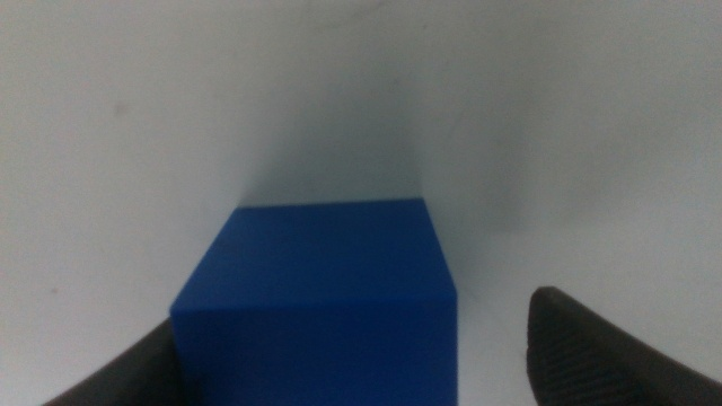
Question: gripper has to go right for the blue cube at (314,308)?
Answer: No

